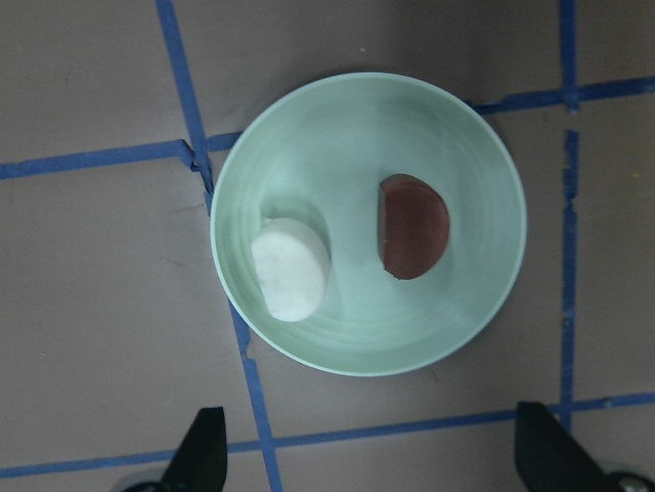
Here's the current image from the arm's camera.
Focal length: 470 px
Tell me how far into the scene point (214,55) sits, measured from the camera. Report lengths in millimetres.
286 mm
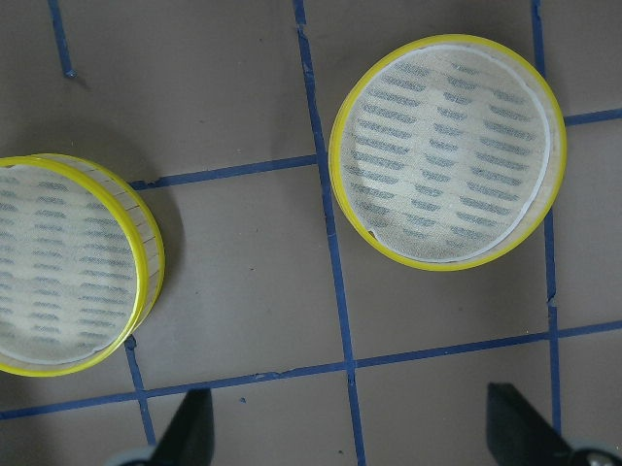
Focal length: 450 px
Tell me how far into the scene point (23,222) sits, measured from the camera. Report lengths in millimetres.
459 mm
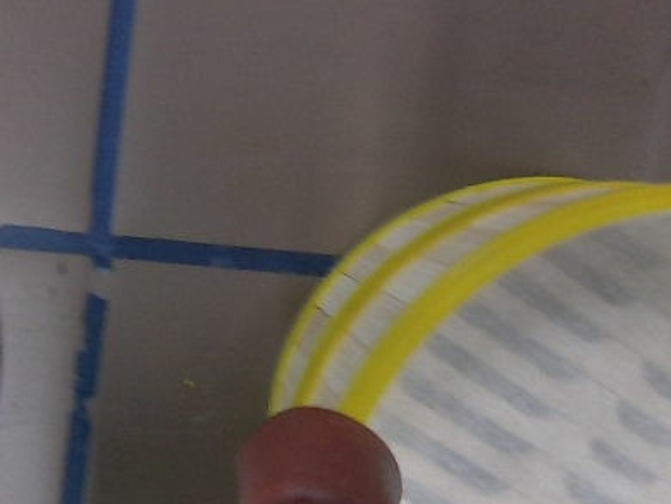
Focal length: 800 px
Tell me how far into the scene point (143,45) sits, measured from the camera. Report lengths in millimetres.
329 mm
